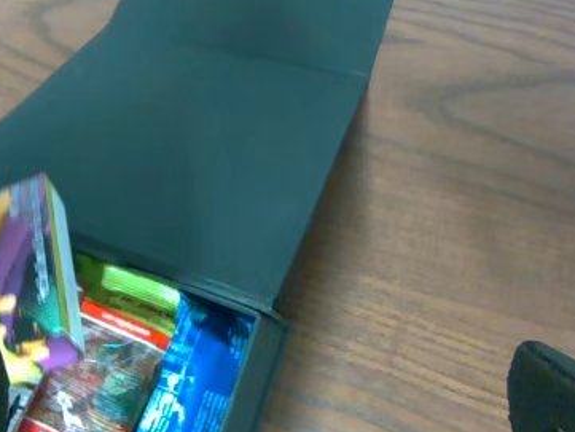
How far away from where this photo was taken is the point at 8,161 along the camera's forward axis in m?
0.28

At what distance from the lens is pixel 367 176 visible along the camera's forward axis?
322 millimetres

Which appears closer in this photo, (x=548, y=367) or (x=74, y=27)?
(x=548, y=367)

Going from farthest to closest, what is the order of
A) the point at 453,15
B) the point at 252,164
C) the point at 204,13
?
the point at 204,13
the point at 453,15
the point at 252,164

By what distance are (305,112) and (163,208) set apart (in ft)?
0.36

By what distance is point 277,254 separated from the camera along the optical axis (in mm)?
247

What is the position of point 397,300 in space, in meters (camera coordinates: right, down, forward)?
(0.061, 0.047, 0.300)

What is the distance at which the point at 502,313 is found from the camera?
0.29m

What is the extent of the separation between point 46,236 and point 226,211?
9.3 centimetres

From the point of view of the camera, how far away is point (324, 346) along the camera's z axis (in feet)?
0.98

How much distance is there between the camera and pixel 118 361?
0.934ft

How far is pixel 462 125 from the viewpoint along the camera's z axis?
12.73 inches

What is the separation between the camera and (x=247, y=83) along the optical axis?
332 millimetres

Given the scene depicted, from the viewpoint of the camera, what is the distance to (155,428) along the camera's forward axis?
25.9cm

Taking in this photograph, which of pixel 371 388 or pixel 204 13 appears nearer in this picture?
pixel 371 388

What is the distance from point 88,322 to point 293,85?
192mm

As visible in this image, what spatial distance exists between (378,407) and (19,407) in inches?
7.62

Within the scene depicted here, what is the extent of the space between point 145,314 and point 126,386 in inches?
1.56

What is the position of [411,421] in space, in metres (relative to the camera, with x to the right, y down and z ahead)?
(0.065, 0.108, 0.283)

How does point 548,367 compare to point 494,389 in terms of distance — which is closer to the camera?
point 548,367

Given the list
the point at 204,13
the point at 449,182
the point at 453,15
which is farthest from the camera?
the point at 204,13

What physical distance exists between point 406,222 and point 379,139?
0.182 ft

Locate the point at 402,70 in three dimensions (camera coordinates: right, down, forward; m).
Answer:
(0.074, -0.095, 0.339)
